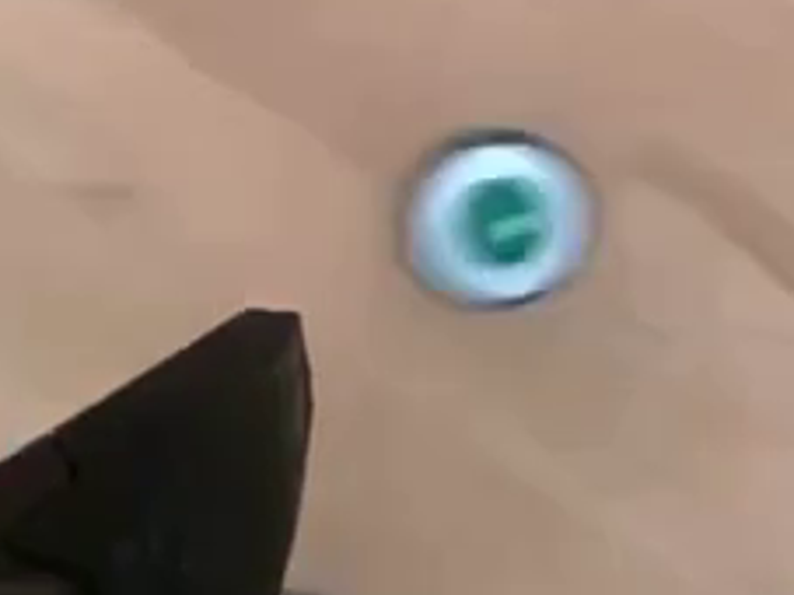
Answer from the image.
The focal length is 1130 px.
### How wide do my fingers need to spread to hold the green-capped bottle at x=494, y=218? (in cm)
4.6 cm

